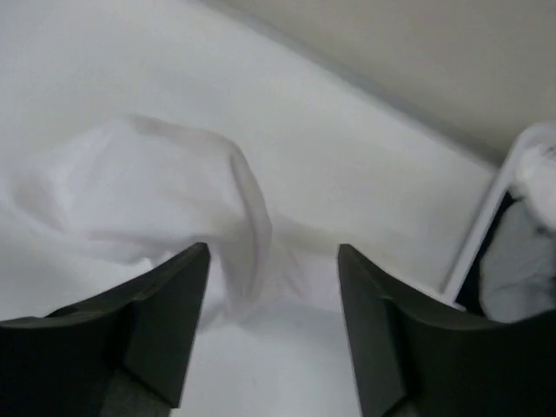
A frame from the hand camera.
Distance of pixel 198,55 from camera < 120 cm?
yes
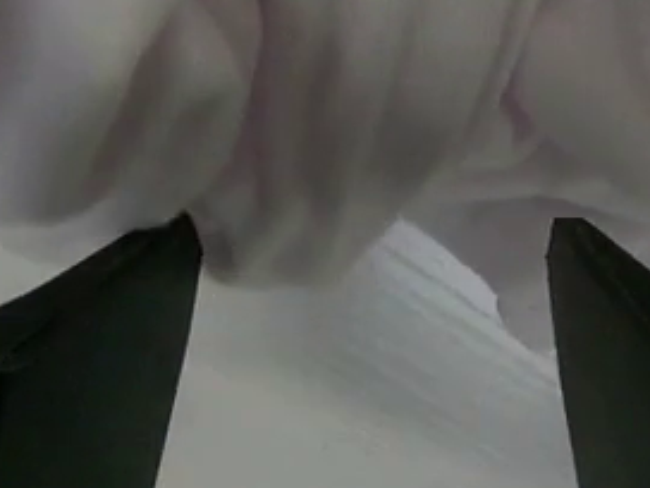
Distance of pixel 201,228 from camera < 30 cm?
yes
